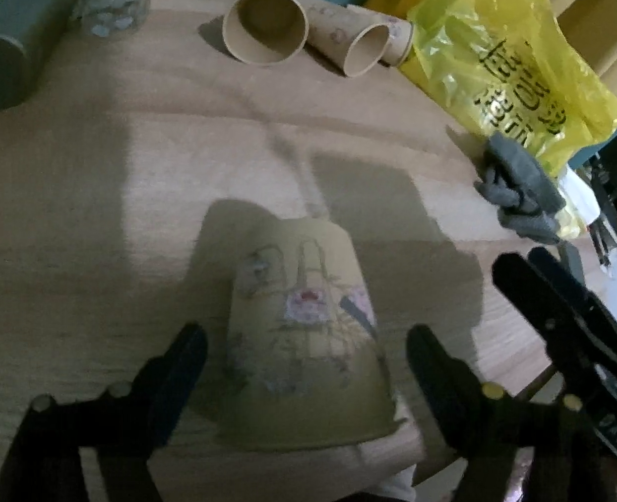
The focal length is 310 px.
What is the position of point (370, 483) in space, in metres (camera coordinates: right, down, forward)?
(0.036, 0.132, 0.133)

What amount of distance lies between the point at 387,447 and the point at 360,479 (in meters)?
0.03

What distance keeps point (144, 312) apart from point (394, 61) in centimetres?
36.2

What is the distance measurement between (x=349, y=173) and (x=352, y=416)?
171 millimetres

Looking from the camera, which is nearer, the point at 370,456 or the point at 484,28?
the point at 370,456

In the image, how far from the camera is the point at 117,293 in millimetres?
123

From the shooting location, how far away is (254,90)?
0.21 meters

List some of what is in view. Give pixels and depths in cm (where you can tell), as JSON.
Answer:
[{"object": "glass jar", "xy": [114, 3]}, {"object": "dark green cylinder", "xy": [18, 28]}, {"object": "wooden table", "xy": [57, 227], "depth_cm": 11.8}]

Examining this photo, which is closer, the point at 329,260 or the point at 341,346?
the point at 341,346

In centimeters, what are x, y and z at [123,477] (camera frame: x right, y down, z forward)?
(-4.2, 5.1, 4.5)

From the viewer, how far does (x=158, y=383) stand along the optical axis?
74 millimetres

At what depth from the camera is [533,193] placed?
0.908 ft

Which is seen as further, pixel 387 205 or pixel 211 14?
pixel 211 14

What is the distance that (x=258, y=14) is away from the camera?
0.694 ft

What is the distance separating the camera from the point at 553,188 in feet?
0.90

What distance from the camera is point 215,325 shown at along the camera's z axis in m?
0.14

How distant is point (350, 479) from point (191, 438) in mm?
88

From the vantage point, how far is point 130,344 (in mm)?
117
